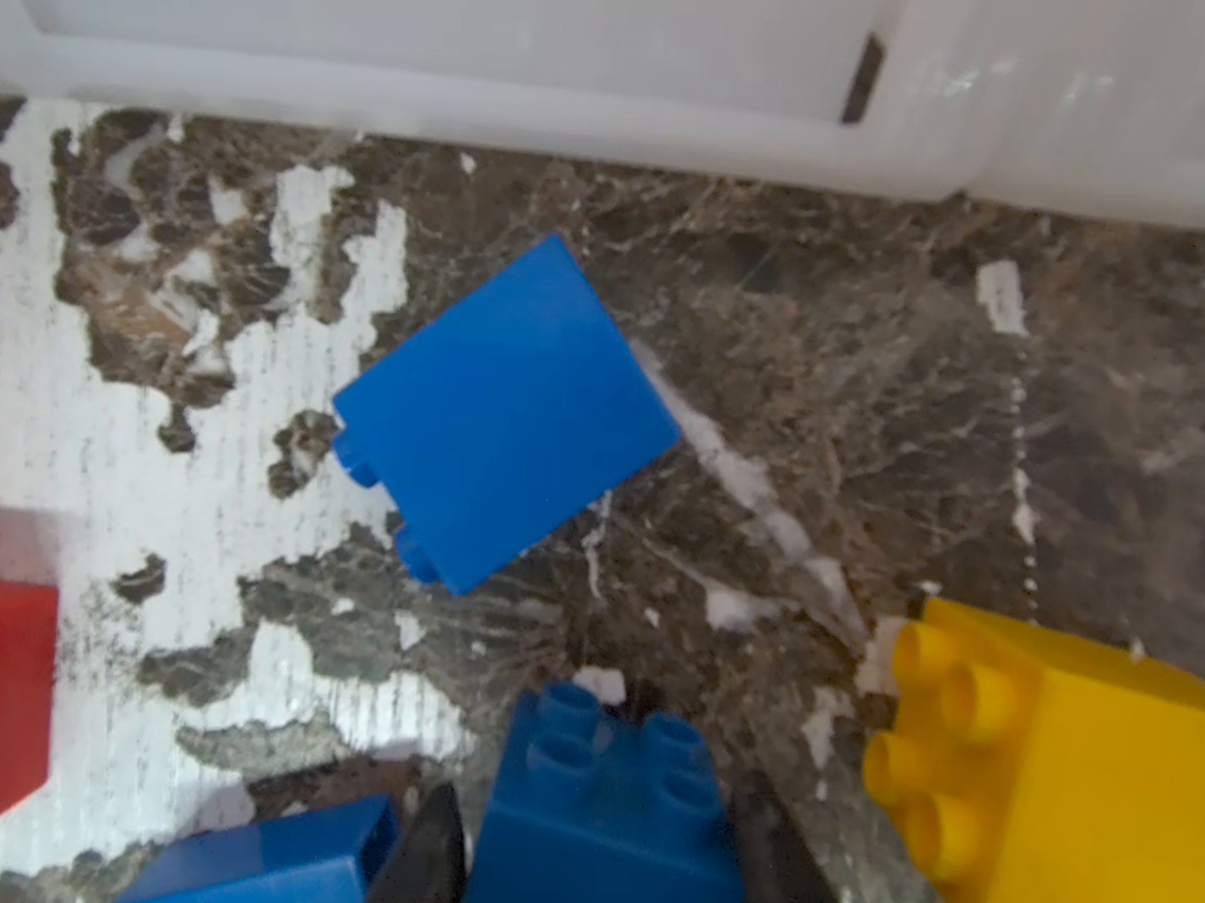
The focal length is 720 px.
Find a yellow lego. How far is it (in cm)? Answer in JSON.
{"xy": [1134, 831], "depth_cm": 8.1}
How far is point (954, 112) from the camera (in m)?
0.073
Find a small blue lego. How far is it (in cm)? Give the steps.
Position in the image: (507, 414)
Opposite edges: (392, 497), (620, 335)
Span in pixels = sqrt((620 - 392)^2 + (497 - 335)^2) = 280 px
Real span ≈ 3.8 cm
Distance from the camera = focal length * real span / span in pixels = 720 * 3.8 / 280 = 9.8 cm
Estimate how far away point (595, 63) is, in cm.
7.5
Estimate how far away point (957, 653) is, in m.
0.097
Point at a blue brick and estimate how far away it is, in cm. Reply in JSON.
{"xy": [606, 889], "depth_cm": 7.8}
